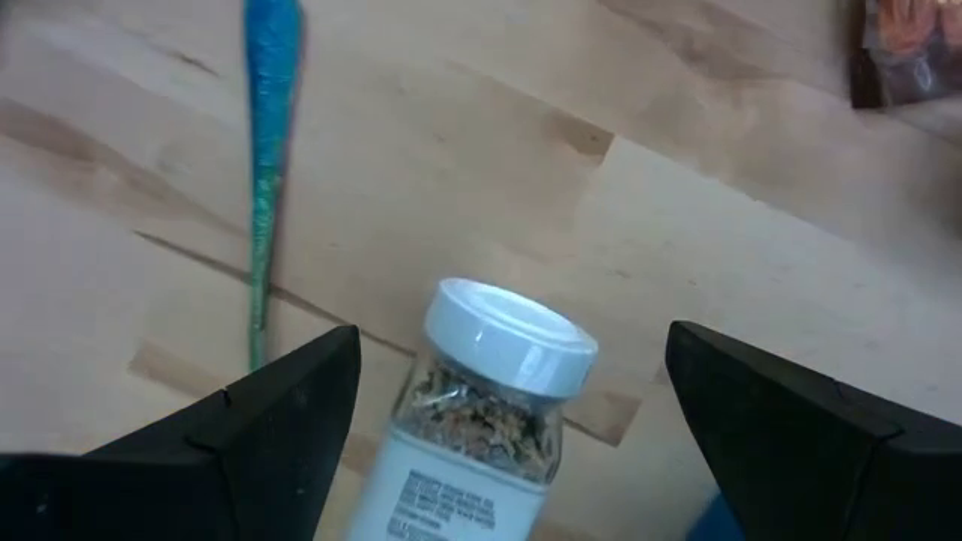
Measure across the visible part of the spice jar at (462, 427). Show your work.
Real span ≈ 4.2 cm
Endpoints: (395, 403), (559, 462)
Span in the image = sqrt((559 - 395)^2 + (462 - 403)^2) = 174 px
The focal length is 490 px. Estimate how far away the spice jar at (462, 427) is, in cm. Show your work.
Distance from the camera = focal length * real span / span in the image = 490 * 4.2 / 174 = 11.8 cm
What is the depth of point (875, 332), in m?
0.148
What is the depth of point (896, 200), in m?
0.143
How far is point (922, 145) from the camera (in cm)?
14.1
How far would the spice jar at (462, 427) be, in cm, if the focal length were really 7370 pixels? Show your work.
Distance from the camera = focal length * real span / span in the image = 7370 * 4.2 / 174 = 177.9 cm
